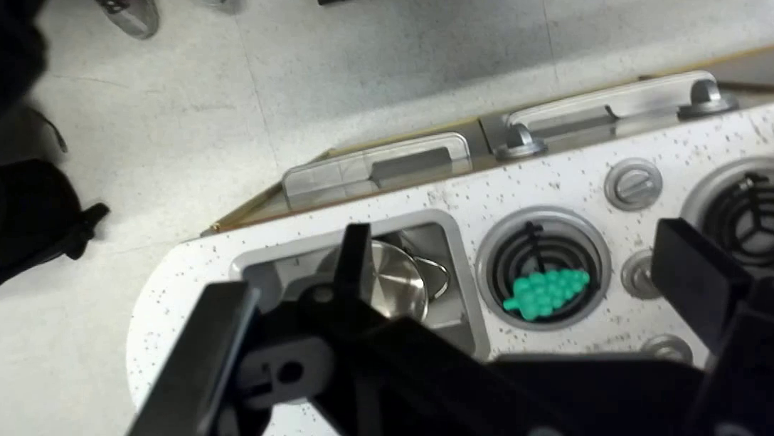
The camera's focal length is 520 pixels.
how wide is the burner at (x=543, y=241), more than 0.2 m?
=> No
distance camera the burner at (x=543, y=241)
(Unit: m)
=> 0.524 m
